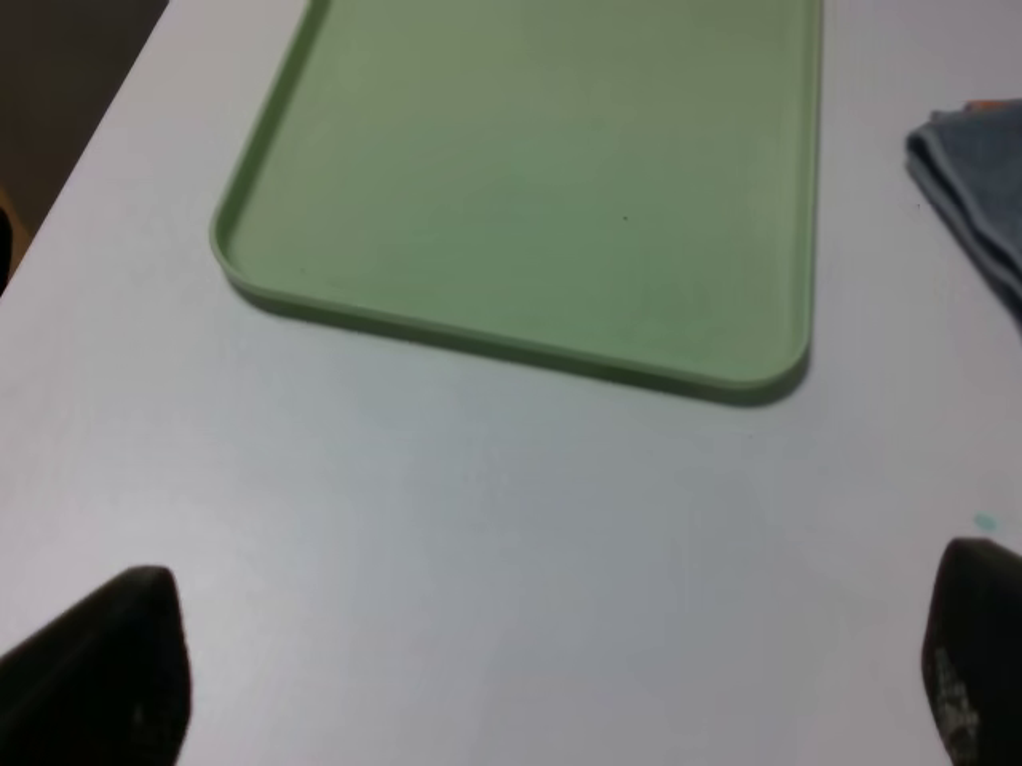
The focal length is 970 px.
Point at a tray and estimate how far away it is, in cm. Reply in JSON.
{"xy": [526, 176], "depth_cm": 46.8}
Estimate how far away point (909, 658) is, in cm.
36.2
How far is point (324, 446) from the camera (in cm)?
38.8
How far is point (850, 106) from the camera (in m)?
0.513
